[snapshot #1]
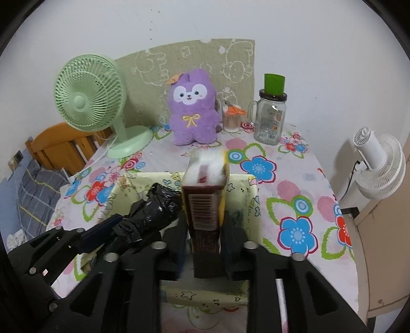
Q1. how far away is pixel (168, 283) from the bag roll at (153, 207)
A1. roughly 14.2 cm

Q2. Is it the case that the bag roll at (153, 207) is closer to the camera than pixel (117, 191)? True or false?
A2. true

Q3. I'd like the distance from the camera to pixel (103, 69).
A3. roughly 22.7 cm

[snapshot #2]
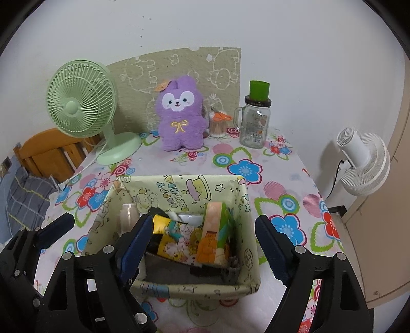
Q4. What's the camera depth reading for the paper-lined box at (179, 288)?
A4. roughly 11.2 cm

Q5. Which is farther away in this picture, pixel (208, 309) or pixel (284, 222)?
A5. pixel (284, 222)

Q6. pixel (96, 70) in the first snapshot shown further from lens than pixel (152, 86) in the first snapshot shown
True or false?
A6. false

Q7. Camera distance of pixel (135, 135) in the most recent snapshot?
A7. roughly 49.0 cm

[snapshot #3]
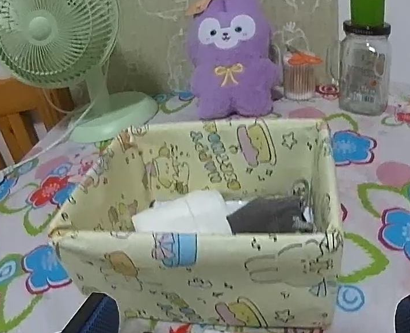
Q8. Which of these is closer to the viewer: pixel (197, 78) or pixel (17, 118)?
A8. pixel (197, 78)

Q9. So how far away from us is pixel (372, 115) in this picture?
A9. roughly 49.4 cm

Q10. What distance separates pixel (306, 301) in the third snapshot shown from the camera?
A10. roughly 21.0 cm

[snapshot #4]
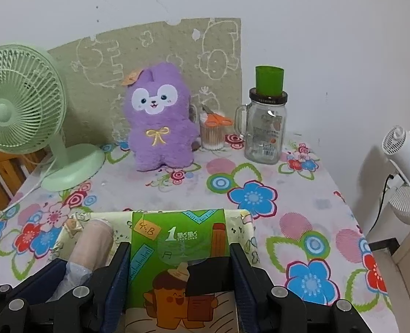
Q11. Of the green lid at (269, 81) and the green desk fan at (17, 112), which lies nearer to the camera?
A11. the green desk fan

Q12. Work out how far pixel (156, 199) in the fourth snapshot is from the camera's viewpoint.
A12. roughly 37.4 cm

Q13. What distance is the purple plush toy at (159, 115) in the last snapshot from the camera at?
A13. roughly 40.7 cm

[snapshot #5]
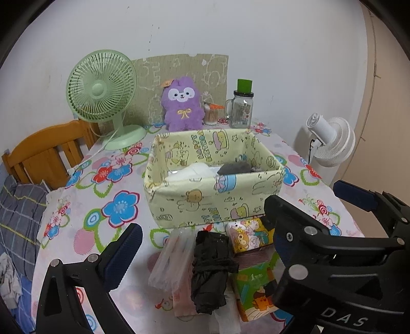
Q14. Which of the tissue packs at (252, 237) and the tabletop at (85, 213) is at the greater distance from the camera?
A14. the tabletop

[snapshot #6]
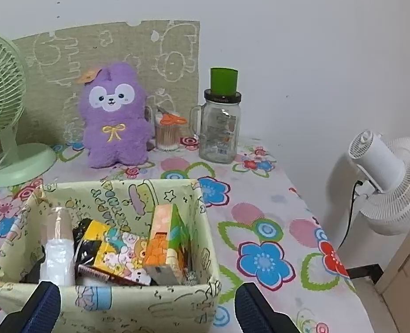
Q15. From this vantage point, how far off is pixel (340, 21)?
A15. roughly 57.6 cm

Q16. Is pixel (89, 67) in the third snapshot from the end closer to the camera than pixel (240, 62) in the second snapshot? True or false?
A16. false

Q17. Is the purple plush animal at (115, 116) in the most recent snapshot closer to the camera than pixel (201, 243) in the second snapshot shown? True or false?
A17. false

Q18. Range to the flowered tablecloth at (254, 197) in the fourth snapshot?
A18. roughly 37.0 cm

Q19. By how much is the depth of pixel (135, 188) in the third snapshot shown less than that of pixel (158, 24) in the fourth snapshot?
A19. 5.6 cm

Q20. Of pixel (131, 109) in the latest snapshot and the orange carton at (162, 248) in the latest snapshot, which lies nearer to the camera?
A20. the orange carton at (162, 248) in the latest snapshot

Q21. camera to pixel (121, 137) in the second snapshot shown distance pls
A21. roughly 48.1 cm

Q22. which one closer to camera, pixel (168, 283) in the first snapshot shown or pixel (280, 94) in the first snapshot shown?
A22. pixel (168, 283) in the first snapshot shown

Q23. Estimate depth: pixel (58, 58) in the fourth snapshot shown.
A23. roughly 41.2 cm

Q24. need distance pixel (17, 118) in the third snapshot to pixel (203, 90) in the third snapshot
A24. roughly 50.1 cm

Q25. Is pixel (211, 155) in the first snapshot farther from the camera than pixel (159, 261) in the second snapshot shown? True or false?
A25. false

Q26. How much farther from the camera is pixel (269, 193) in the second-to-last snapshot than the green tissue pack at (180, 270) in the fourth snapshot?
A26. 13.1 cm

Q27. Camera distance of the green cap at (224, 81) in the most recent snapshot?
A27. roughly 48.8 cm

